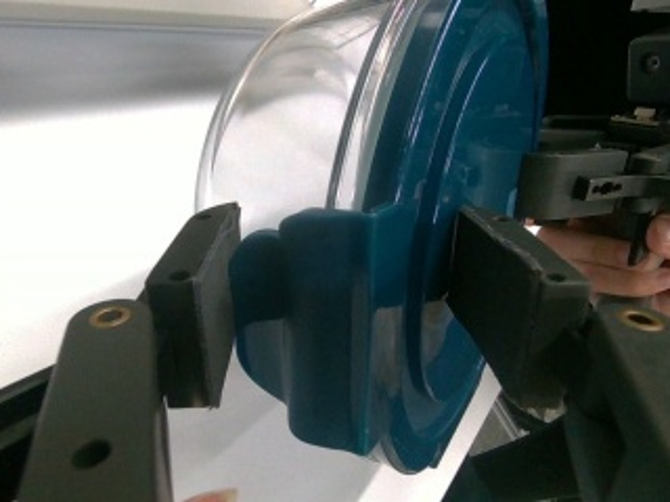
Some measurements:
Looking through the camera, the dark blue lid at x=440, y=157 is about 3.9 in away.
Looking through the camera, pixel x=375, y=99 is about 3.8 in away.
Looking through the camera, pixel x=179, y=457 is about 6.4 in away.
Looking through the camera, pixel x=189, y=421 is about 6.8 in away.
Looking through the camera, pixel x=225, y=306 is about 3.7 in away.
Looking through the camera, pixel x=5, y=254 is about 6.1 in away.
